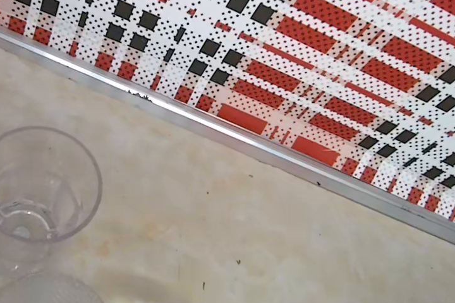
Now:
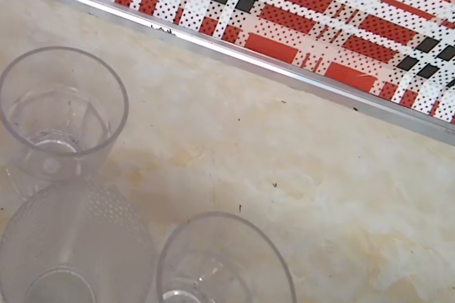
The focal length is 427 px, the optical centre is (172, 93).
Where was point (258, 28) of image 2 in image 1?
[231, 99]
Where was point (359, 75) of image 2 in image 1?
[323, 150]
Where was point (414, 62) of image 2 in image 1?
[374, 142]
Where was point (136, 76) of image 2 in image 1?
[111, 145]
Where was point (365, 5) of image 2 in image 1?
[330, 88]
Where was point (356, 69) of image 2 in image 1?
[320, 144]
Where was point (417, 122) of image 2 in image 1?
[375, 197]
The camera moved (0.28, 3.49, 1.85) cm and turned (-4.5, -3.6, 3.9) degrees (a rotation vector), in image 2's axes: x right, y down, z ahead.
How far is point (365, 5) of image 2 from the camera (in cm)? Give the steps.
Same point in image 1: (330, 88)
Lens distortion: small, but non-square pixels can throw off triangulation
Depth ≈ 49.3 cm
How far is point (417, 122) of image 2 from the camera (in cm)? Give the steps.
Same point in image 1: (375, 197)
Lens distortion: small, but non-square pixels can throw off triangulation
Depth ≈ 56.1 cm
